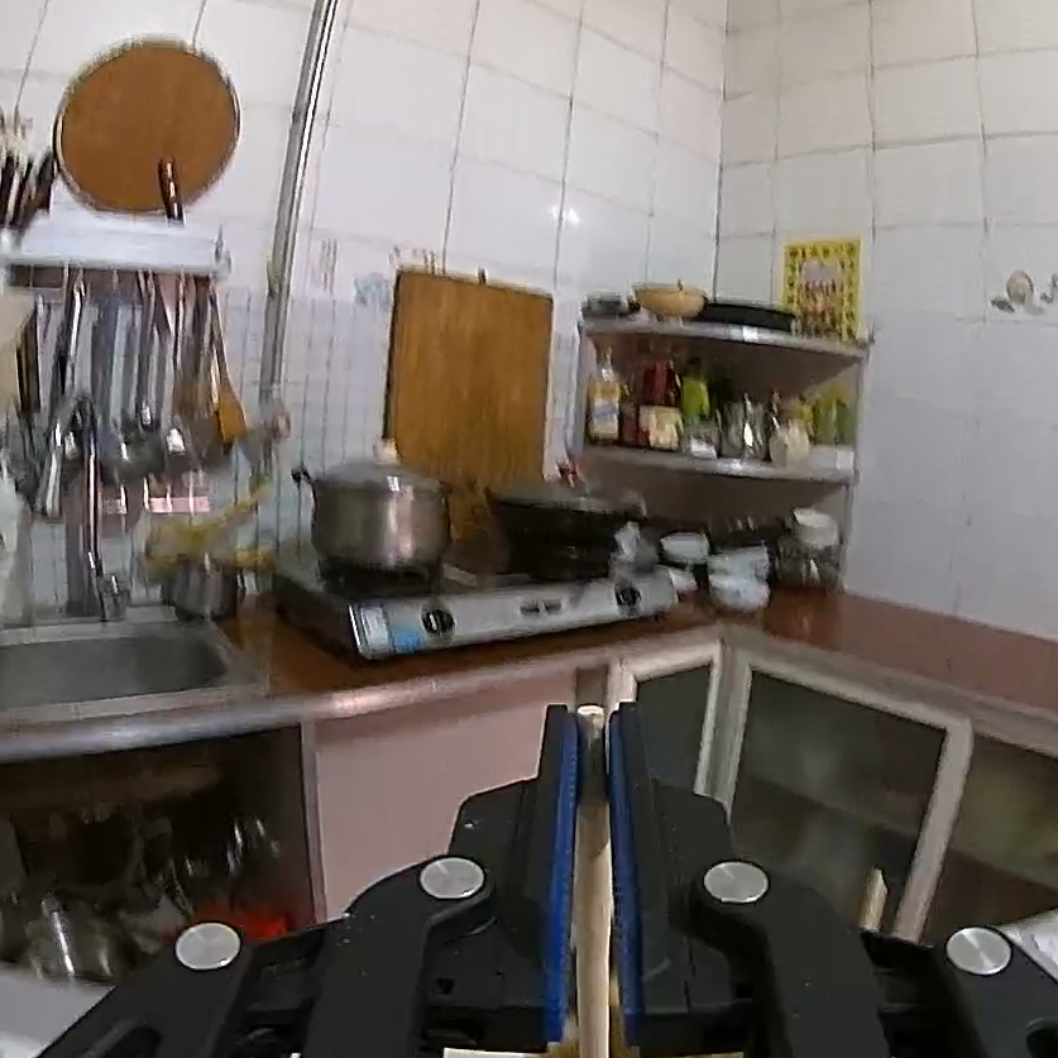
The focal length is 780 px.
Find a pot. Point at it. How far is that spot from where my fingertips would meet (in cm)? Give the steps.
Where the fingertips would meet: at (589, 741), depth: about 13.1 cm
Pot: at (376, 516), depth: about 122.5 cm
Ahead = object depth - fingertip depth = 122.5 - 13.1 = 109.4 cm
Right of the fingertips: about -34.4 cm
Down from the fingertips: about -6.9 cm
Straight-line distance = sqrt(ahead^2 + right^2 + down^2) = sqrt(109.4^2 + (-34.4)^2 + (-6.9)^2) = 114.9 cm
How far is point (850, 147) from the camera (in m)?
1.890
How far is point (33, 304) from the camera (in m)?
0.986
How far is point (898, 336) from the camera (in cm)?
185.2
